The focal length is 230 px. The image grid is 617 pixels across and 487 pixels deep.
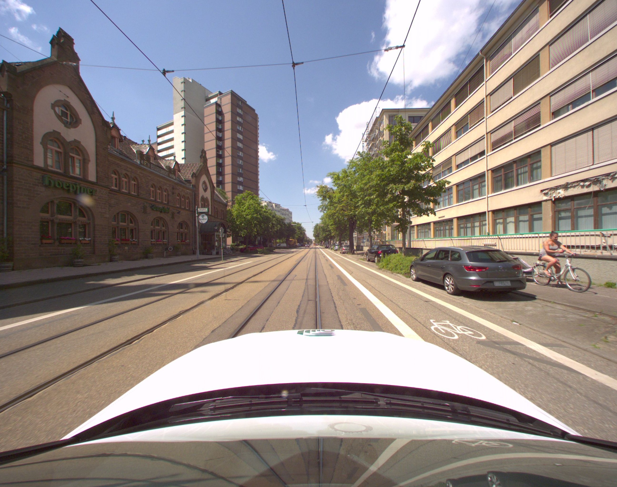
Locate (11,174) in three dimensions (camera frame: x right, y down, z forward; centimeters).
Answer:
(-1462, -322, 1120)

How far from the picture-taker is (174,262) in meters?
17.9

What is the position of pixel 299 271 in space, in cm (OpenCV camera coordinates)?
(-75, 161, 1268)

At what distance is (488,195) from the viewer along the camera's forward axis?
2372 centimetres

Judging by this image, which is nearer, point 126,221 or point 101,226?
point 101,226

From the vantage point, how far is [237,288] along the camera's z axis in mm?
8009

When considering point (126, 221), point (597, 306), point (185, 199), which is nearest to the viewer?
point (597, 306)

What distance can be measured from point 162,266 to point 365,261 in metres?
15.5

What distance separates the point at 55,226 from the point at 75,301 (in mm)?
10488

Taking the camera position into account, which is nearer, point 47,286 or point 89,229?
point 47,286

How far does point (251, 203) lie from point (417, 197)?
3087 centimetres

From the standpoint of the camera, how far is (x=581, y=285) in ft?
21.3

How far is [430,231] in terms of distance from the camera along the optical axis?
37.0 meters

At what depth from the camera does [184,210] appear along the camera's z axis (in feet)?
87.7

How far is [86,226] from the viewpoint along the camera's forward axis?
15.1 m

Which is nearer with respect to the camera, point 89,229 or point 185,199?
point 89,229

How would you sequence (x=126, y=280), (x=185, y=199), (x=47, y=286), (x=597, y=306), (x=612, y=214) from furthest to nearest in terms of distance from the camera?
(x=185, y=199)
(x=612, y=214)
(x=126, y=280)
(x=47, y=286)
(x=597, y=306)

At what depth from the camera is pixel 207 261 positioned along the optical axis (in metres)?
22.1

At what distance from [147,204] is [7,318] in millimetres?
18218

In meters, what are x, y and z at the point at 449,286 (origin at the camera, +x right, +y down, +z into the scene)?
(4.14, 1.33, 7.01)

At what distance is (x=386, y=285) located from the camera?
842 cm

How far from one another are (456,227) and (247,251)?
32.7 metres

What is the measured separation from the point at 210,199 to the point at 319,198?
1548cm
